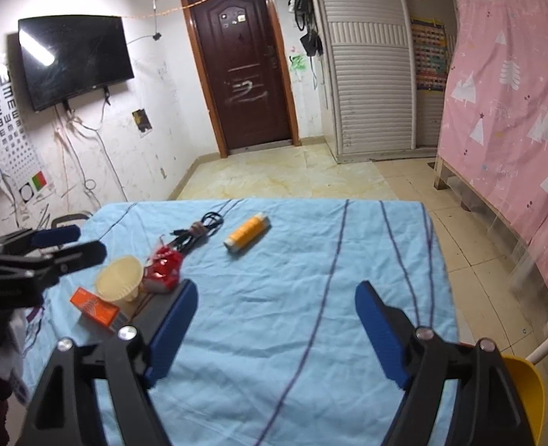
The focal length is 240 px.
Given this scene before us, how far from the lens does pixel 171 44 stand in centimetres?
184.1

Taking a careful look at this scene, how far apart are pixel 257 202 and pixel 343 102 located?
5.821 feet

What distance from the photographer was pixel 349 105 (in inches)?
67.70

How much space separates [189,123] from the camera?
94.59 inches

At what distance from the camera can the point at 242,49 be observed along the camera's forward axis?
2014 millimetres

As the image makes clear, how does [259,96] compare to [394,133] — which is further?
[259,96]

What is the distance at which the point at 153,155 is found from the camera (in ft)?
5.76

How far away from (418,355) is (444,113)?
1.73 meters

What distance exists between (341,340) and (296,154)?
2336 millimetres

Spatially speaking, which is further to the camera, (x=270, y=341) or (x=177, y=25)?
(x=177, y=25)

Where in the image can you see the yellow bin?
(524, 393)

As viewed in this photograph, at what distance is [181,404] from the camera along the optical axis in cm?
13.0

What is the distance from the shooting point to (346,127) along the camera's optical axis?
1.84m

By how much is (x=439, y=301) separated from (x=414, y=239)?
0.256ft

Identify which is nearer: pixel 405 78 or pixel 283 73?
pixel 405 78

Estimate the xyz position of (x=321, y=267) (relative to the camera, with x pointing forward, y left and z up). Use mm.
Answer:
(217, -43, -40)

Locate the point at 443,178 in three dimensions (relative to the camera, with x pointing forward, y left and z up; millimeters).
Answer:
(1427, -1225, 321)

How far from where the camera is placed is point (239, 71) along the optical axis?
215.4cm
